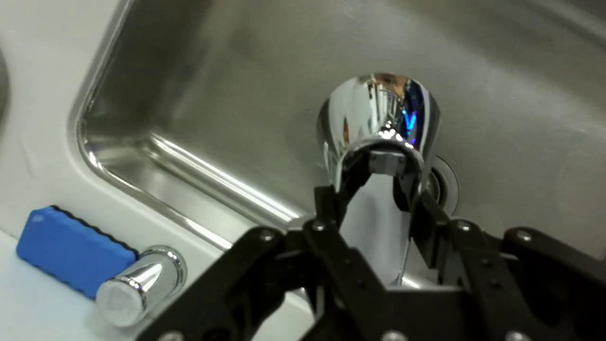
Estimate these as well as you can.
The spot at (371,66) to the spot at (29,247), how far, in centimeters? 42.5 cm.
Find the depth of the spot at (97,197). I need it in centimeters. 34.3 cm.
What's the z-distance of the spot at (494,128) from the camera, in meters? 0.443 m.
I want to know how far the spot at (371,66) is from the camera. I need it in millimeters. 450 mm.
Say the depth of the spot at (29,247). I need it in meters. 0.336 m.
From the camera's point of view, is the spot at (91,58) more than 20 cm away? Yep.
